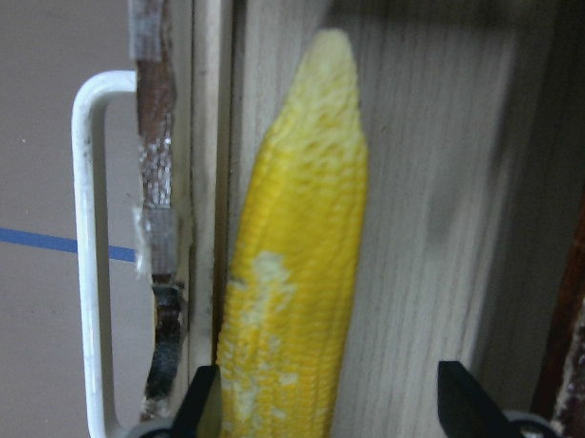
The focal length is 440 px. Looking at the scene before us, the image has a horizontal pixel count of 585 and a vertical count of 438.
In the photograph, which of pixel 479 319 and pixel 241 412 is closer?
pixel 241 412

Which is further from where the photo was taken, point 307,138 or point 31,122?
point 31,122

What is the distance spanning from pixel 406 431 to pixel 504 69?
0.191 metres

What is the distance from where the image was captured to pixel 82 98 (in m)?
0.165

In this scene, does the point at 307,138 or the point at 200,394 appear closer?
the point at 200,394

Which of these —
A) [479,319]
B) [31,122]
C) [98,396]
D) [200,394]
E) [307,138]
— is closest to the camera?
[200,394]

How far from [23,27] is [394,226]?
27.0 centimetres

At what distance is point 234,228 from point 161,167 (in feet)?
0.202

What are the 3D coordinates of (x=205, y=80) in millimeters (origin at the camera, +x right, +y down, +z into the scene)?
(-31, -49, 155)

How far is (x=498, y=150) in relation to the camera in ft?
0.675

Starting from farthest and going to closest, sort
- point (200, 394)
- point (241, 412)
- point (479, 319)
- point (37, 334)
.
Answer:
1. point (37, 334)
2. point (479, 319)
3. point (241, 412)
4. point (200, 394)

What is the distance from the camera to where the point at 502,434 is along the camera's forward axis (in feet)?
0.351

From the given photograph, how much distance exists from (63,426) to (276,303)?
0.293 m

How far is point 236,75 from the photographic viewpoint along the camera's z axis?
0.195 m

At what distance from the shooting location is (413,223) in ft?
0.704

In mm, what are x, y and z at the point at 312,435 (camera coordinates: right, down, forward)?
(8, 89, 179)

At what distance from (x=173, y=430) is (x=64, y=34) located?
278 mm

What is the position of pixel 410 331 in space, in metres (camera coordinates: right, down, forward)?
(0.061, 0.058, 0.227)

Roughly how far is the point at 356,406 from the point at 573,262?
0.474 ft

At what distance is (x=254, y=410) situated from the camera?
0.174 m

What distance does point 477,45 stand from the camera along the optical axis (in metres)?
0.197

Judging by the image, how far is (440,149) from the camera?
0.677 ft

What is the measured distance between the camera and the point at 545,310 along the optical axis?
217mm
